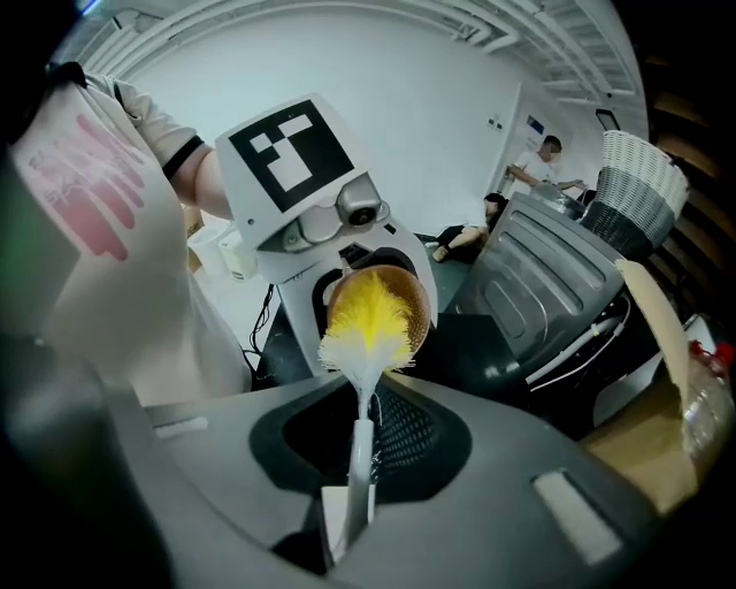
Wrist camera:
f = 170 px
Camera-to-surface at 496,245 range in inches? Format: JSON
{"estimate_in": 24.1}

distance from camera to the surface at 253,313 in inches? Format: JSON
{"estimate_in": 49.3}

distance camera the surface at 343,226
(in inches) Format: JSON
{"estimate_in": 4.4}

